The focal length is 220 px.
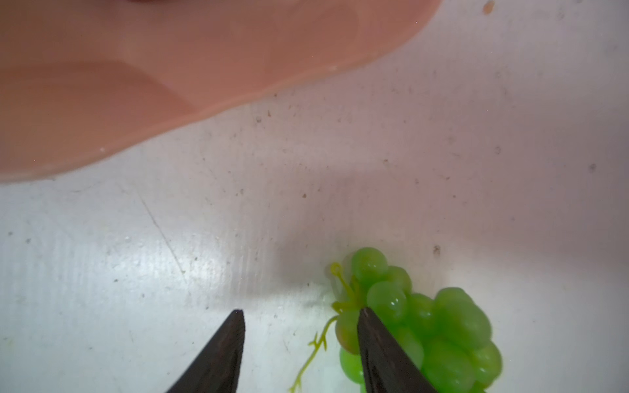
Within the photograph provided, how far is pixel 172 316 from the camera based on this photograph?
121mm

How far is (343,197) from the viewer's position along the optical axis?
126 mm

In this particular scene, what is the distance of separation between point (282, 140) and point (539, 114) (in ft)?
0.535

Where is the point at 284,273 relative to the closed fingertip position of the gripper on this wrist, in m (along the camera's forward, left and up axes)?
(0.033, 0.010, 0.008)

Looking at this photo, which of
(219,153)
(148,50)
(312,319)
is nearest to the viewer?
(148,50)

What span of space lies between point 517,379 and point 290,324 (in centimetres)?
17.8

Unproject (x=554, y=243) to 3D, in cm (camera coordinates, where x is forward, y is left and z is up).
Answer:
(15.2, -17.5, -3.1)

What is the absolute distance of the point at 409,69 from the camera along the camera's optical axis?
0.123 m

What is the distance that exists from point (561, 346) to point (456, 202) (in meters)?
0.144

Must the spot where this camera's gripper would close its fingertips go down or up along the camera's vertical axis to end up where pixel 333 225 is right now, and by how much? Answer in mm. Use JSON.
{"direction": "up", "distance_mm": 34}

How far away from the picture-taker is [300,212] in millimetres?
124

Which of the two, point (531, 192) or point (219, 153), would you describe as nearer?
point (219, 153)

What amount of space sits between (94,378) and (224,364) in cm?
11.3

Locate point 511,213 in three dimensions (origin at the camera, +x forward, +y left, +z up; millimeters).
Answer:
(144, -137, -11)

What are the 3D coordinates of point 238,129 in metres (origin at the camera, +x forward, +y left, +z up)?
(0.112, 0.032, 0.031)

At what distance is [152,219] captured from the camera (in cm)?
11.3

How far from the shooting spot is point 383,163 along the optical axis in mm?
127

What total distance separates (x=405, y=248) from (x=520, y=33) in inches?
5.42

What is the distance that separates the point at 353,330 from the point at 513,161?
141mm

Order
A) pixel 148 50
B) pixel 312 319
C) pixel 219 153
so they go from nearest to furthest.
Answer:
pixel 148 50 → pixel 219 153 → pixel 312 319

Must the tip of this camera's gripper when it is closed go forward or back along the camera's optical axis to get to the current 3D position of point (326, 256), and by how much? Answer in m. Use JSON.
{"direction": "forward", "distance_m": 0.035}

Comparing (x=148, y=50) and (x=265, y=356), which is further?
(x=265, y=356)

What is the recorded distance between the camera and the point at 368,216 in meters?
0.130

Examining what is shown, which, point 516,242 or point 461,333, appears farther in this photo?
point 516,242

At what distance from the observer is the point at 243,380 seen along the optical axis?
0.434ft

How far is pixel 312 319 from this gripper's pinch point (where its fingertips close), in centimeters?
4.5

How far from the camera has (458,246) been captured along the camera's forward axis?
0.142 meters
